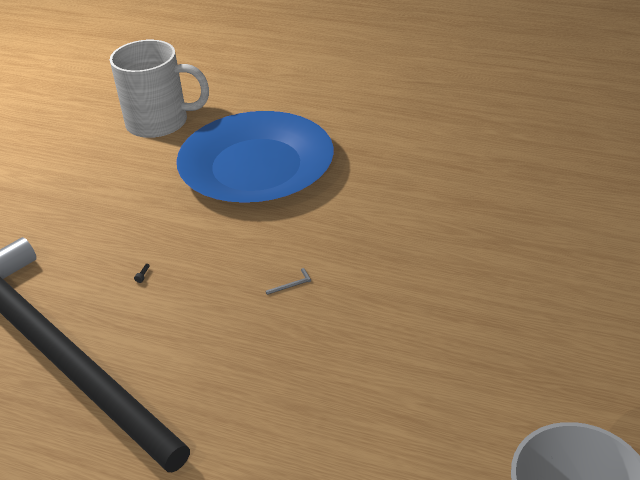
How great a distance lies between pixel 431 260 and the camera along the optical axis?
847 mm

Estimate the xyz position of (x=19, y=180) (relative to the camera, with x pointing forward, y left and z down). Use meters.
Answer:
(0.986, 0.348, -0.069)

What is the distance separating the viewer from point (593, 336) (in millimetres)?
761

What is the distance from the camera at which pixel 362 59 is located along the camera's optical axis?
1.158m

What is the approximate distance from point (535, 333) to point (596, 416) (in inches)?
3.88

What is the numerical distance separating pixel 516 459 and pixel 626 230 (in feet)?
1.322

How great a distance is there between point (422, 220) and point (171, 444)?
0.368 metres

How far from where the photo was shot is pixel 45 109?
43.39 inches

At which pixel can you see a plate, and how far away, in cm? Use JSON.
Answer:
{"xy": [254, 156], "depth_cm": 99.1}

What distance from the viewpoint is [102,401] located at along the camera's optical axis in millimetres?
707

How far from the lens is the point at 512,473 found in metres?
0.534

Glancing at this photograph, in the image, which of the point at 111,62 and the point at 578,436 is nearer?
the point at 578,436

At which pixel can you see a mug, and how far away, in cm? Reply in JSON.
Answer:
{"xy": [153, 87], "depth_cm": 99.7}

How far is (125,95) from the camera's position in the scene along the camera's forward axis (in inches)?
39.71

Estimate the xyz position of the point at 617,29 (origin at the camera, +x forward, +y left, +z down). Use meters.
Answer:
(1.185, -0.414, -0.293)

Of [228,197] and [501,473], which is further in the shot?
[228,197]

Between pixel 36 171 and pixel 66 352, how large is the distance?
1.081ft

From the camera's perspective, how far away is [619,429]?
0.685m

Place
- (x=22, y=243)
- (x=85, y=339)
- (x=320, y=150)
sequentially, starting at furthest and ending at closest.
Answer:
(x=320, y=150) > (x=22, y=243) > (x=85, y=339)
